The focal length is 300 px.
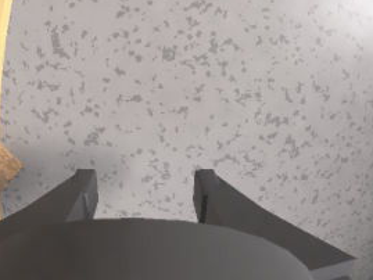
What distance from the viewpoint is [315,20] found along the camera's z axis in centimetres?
15.3

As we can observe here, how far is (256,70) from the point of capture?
0.161m

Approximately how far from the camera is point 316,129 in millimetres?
179

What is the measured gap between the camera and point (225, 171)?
0.596 feet

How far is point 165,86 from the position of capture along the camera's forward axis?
0.159m

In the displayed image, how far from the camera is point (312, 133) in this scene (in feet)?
0.589

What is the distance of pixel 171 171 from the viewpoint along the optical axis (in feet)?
0.584

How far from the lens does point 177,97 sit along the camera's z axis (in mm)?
162
